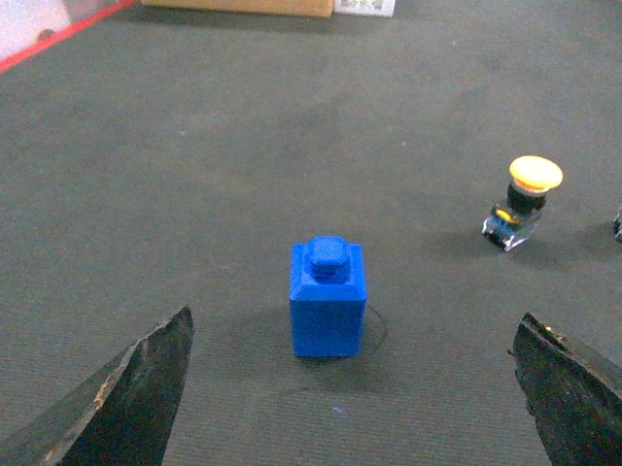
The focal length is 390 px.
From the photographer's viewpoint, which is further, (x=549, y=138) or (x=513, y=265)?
(x=549, y=138)

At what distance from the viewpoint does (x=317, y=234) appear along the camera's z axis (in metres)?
0.361

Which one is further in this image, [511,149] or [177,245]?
[511,149]

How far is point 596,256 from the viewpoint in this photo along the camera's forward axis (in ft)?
1.146

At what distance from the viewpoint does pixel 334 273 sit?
0.230 m

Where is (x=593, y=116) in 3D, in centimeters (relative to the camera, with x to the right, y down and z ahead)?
(39.4, -18.5, 56.5)

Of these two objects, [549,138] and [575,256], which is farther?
[549,138]

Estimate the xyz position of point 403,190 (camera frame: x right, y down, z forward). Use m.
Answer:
(0.087, -0.055, 0.415)

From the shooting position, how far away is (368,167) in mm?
448

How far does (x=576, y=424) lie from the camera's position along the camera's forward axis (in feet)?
0.258

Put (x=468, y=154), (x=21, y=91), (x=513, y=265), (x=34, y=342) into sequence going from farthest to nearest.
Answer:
(x=21, y=91) → (x=468, y=154) → (x=513, y=265) → (x=34, y=342)

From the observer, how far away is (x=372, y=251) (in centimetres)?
34.8

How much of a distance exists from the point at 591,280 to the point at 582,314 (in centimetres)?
4.2

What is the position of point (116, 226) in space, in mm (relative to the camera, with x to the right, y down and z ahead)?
(-191, -15, 366)

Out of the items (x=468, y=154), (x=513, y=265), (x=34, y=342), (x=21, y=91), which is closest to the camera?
(x=34, y=342)

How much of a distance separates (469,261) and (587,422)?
278 mm

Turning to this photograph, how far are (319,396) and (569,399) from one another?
19.3 centimetres

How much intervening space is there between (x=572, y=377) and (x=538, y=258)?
0.301 meters

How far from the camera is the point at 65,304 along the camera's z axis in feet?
0.988

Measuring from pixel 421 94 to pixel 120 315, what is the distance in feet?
1.705

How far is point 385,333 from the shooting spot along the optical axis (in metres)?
0.289

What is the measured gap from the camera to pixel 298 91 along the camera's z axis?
23.52 inches

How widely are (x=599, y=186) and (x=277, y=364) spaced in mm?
398
